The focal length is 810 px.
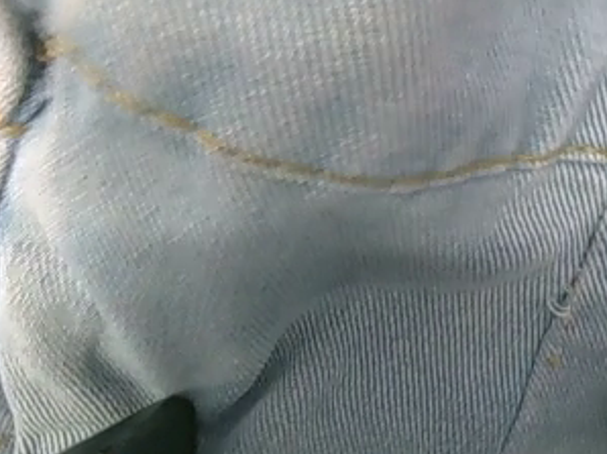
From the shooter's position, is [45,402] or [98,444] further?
[45,402]

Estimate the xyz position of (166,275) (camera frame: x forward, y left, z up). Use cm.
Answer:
(13.3, 2.1, -0.8)

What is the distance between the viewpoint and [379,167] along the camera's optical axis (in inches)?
4.99

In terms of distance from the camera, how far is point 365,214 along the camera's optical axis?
5.10 inches

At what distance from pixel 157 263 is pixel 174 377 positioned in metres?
0.021

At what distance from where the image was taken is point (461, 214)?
12.9 centimetres

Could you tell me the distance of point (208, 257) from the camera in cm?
13.2

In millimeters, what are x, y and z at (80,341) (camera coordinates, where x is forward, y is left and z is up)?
(140, 37, -19)

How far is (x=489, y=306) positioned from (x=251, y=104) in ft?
0.165

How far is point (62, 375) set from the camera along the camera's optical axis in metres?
0.141

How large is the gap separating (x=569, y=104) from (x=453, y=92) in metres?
0.019

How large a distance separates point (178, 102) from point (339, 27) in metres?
0.028

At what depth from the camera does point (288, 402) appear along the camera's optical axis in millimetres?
141

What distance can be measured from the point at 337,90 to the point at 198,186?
2.7cm

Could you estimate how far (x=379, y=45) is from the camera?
0.123 m

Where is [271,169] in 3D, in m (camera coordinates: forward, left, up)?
(0.129, 0.004, 0.009)

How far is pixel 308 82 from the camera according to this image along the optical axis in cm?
12.5

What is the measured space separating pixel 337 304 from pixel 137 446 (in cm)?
3.9

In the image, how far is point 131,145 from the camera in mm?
135
